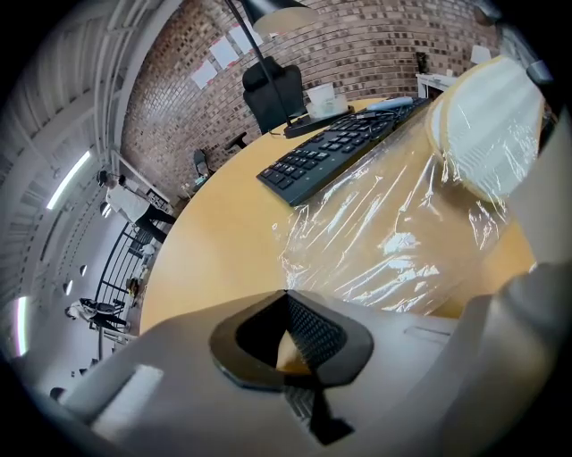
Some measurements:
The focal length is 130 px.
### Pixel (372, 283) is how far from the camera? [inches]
That's 2.7 in.

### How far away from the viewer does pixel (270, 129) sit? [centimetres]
Looks like 99.1 cm.

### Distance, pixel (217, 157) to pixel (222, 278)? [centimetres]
About 225.4 cm, straight-line.

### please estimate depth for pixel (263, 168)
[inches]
Around 10.9 in.

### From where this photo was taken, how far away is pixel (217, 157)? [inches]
72.5 in from the camera.

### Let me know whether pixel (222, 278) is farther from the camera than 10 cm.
yes

